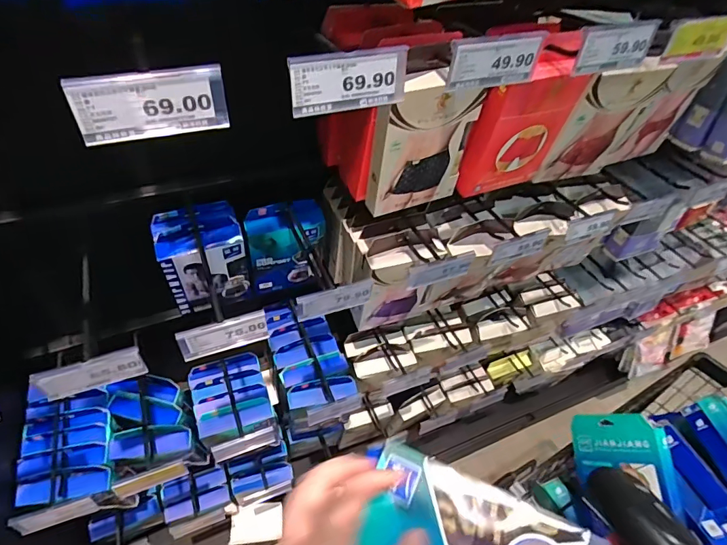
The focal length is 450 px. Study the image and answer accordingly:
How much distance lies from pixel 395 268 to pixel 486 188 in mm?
181

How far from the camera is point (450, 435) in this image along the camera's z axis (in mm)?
1326

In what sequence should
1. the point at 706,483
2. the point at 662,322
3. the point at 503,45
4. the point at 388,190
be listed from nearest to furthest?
the point at 503,45 < the point at 388,190 < the point at 706,483 < the point at 662,322

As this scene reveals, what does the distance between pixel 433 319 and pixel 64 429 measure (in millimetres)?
691

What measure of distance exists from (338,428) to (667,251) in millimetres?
905

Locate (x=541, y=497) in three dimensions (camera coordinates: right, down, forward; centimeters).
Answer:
(29.7, 37.6, 75.5)

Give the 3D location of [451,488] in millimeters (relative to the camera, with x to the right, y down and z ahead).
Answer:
(76, 187, 391)

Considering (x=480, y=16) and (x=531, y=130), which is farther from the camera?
(x=480, y=16)

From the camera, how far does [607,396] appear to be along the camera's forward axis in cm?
150.4

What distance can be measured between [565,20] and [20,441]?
103.0cm

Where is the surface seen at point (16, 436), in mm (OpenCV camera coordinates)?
(-571, 270, 745)

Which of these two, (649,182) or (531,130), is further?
(649,182)

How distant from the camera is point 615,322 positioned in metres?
1.262

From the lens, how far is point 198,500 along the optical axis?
931mm

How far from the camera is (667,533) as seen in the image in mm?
337

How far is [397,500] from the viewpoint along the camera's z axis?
38.9cm

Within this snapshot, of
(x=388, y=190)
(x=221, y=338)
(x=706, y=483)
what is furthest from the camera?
(x=706, y=483)

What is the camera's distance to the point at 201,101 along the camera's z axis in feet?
1.095

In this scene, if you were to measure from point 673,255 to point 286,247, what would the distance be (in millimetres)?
935

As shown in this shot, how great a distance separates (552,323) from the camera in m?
1.210

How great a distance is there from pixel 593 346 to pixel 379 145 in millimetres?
980

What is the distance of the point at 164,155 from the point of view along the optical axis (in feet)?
2.279
